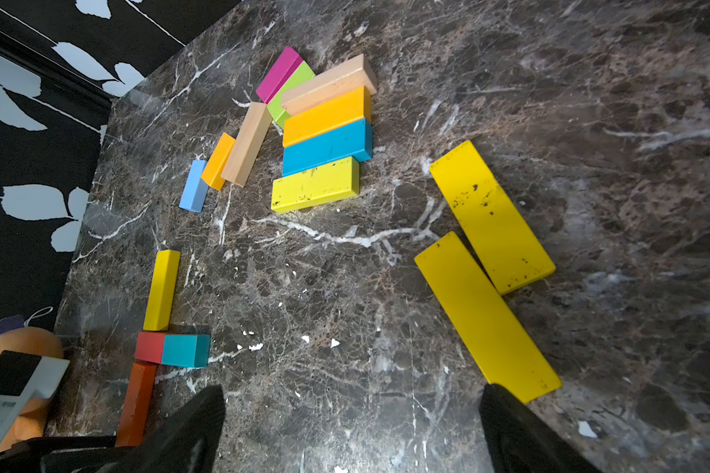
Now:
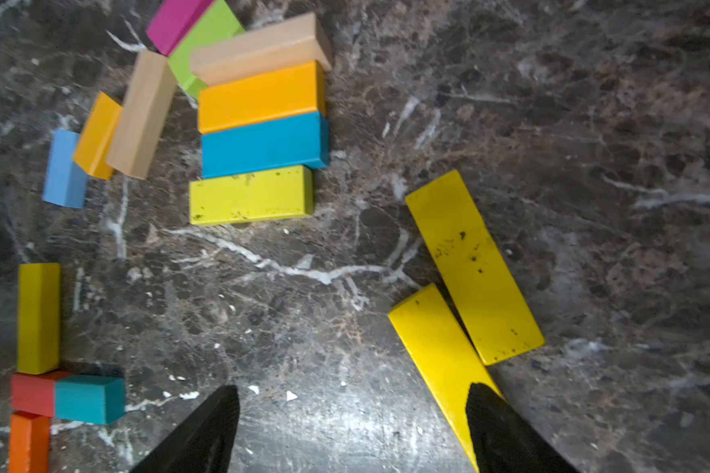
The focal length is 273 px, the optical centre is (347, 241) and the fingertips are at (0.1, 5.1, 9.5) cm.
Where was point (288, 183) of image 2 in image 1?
[341, 170]
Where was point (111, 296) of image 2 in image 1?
[210, 273]
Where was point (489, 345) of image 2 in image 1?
[503, 274]
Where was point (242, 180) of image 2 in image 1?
[308, 173]
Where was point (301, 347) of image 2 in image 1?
[345, 300]
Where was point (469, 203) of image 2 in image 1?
[481, 164]
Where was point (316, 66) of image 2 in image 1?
[364, 89]
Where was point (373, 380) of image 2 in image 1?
[404, 325]
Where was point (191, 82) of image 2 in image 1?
[281, 115]
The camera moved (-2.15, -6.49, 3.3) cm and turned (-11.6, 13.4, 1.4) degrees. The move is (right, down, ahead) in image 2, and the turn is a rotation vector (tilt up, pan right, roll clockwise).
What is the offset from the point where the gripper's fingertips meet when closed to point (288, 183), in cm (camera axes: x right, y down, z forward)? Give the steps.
Match in image 1: (341, 170)
Lens distortion: small
With the camera's turn undone = (341, 170) rotated by (11.6, -13.4, -1.4) degrees = (269, 104)
Shift in y = 104 - 183 = -79 px
Pixels from centre = 104 - 241 = -137 px
Depth = (focal length · move down - pixels from centre · move ahead) / shift = (273 · (-6.49) - (-137) · 3.3) / (-79) = (-1771.77 - (-452.1)) / (-79) = -1319.67 / (-79) = 16.7 cm
Right of the camera ≈ -3.6 cm
Down from the camera ≈ -3.3 cm
From the fingertips = (right, down, depth) - fingertips = (-3.6, -3.3, 16.7) - (0.1, 5.1, 9.5) = (-3.7, -8.4, 7.2) cm
Would closing now pinch that exact spot? no
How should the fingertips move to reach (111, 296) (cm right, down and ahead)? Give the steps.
Match in image 1: (210, 273)
Lens distortion: small
With the camera's turn undone = (210, 273) rotated by (11.6, -13.4, -1.4) degrees = (119, 223)
Shift in y = 223 - 296 = -73 px
Pixels from centre = 223 - 241 = -18 px
Depth = (focal length · move down - pixels from centre · move ahead) / shift = (273 · (-6.49) - (-18) · 3.3) / (-73) = (-1771.77 - (-59.4)) / (-73) = -1712.37 / (-73) = 23.5 cm
Right of the camera ≈ -20.4 cm
Down from the camera ≈ 4.4 cm
From the fingertips = (right, down, depth) - fingertips = (-20.4, 4.4, 23.5) - (0.1, 5.1, 9.5) = (-20.5, -0.7, 14.0) cm
Would closing now pinch that exact spot? no
